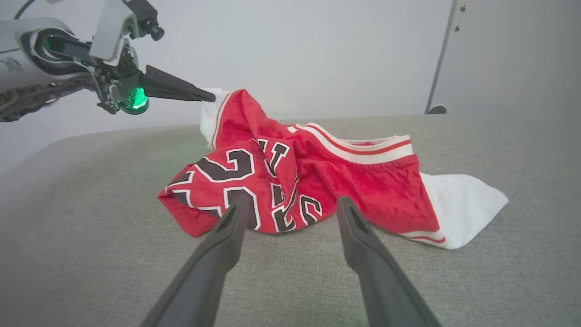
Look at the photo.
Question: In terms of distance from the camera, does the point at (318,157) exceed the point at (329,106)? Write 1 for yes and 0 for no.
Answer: 0

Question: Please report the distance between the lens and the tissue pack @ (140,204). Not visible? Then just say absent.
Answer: absent

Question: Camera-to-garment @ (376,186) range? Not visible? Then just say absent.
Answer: Somewhere near 19.9 cm.

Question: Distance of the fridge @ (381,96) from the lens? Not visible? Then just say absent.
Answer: absent

